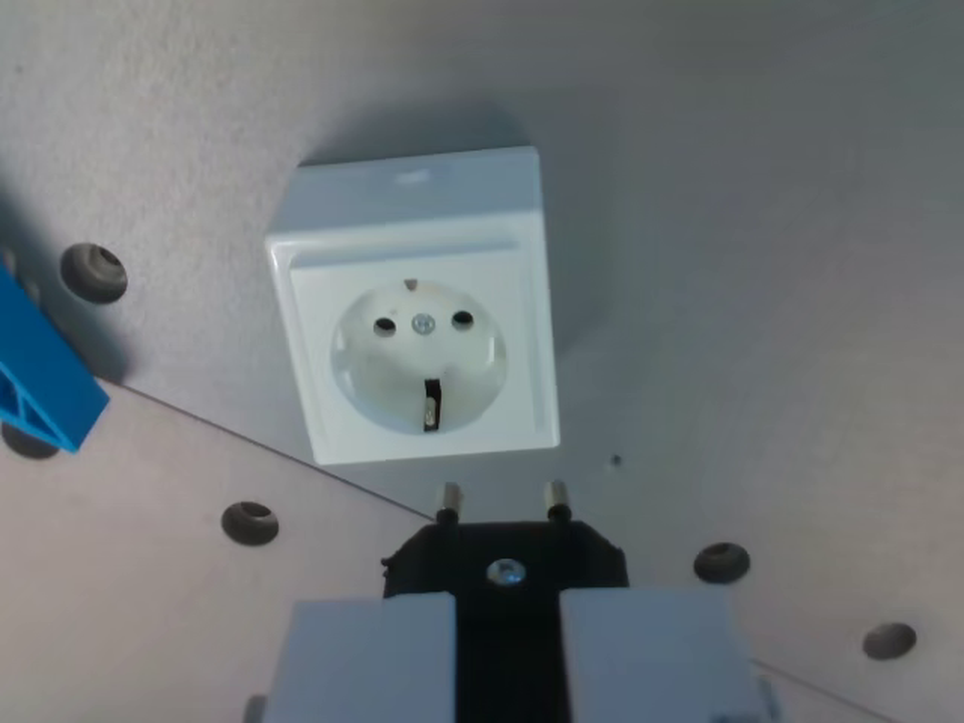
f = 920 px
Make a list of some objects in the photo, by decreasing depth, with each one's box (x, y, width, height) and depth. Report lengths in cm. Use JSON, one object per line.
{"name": "blue plastic part", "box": [0, 267, 108, 185], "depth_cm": 24.2}
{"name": "white power socket", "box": [267, 148, 292, 317], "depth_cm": 21.6}

